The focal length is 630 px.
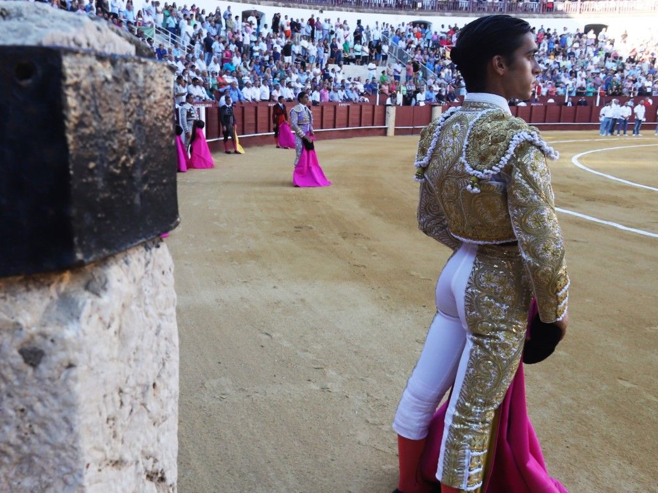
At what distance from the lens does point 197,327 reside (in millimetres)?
3599

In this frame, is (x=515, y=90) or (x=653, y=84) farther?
(x=653, y=84)

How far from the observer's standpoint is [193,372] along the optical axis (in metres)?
3.02

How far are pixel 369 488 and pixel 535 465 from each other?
553 millimetres

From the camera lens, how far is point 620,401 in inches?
118

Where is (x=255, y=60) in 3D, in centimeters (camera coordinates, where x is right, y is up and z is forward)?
(-268, 663, 2246)

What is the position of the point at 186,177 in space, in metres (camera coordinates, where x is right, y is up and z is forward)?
(-2.34, 1.13, 10.13)

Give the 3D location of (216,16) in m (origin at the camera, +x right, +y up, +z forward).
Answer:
(-4.28, 8.58, 23.29)

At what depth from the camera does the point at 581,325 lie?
395 cm

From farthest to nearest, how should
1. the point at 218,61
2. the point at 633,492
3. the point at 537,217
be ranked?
the point at 218,61, the point at 633,492, the point at 537,217

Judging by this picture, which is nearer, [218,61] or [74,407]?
[74,407]

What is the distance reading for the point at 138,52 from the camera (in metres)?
0.92

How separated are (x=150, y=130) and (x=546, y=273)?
47.3 inches

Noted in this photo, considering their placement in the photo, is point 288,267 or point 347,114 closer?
point 288,267

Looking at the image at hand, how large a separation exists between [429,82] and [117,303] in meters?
28.1

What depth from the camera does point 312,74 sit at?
920 inches

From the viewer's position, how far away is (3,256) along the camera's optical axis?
604mm

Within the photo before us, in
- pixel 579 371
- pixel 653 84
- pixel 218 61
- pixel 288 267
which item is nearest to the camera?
pixel 579 371

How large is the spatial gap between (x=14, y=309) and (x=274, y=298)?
3598mm

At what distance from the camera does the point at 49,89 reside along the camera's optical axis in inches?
23.7

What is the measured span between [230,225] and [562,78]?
92.0 ft

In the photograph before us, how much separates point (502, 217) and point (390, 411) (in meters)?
1.27

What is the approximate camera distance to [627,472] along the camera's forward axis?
245cm
